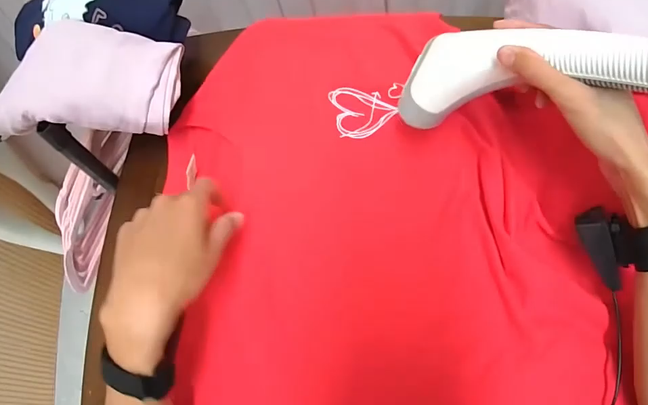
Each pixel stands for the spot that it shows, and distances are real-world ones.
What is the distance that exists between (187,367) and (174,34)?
38.0cm

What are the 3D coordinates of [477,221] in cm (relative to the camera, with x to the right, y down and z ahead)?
(14.4, 1.8, 37.4)

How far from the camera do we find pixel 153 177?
46.1 cm

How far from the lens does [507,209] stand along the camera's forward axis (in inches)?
14.49

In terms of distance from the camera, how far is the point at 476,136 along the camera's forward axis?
0.40 m

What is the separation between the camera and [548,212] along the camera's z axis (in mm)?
358

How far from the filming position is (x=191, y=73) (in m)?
0.55

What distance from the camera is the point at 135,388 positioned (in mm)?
254

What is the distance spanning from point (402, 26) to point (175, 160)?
1.056 ft

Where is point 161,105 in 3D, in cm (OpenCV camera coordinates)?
(-16.9, -10.0, 40.2)

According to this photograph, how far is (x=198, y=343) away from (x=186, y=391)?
0.05 meters

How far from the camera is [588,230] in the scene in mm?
289

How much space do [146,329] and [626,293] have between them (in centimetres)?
37.6

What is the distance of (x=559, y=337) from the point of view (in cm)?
32.0

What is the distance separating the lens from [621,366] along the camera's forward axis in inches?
10.84

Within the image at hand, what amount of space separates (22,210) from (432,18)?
1255 millimetres

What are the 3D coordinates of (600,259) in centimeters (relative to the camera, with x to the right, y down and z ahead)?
(22.8, 4.8, 28.7)
